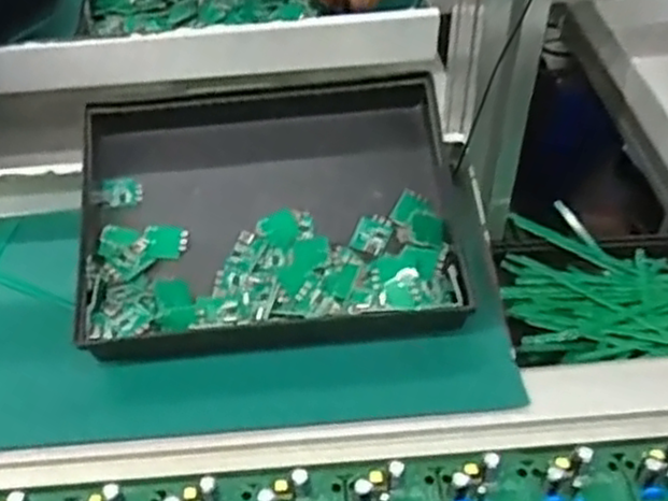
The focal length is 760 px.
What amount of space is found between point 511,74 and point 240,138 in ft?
0.61

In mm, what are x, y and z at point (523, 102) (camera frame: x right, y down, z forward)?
(131, -102, 536)

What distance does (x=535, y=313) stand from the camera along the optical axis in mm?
575

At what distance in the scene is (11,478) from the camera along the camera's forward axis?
1.300 feet

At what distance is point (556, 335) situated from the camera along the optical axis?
0.56 m

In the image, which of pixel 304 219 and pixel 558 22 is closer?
pixel 304 219

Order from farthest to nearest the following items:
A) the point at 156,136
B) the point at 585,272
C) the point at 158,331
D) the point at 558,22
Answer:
the point at 558,22 > the point at 585,272 > the point at 156,136 > the point at 158,331

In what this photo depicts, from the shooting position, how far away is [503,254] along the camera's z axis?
2.052 feet

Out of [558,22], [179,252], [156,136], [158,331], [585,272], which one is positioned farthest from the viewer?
[558,22]

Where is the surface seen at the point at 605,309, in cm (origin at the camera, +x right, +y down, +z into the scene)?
(19.9, 4.3, 57.5)

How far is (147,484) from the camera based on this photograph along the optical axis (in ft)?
1.31

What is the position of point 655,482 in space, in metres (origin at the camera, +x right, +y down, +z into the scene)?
(0.162, 0.117, 0.396)

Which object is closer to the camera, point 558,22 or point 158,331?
point 158,331

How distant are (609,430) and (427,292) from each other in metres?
0.12

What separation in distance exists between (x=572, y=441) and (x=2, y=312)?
1.129 feet

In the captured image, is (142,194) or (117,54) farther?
(117,54)

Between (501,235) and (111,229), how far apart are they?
314 millimetres

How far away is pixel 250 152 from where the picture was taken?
1.740ft

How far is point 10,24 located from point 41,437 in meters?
0.42

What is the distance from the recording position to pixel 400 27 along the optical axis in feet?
2.29

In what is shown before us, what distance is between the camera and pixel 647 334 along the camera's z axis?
55.7cm

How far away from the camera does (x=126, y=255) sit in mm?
462

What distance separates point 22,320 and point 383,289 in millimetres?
225
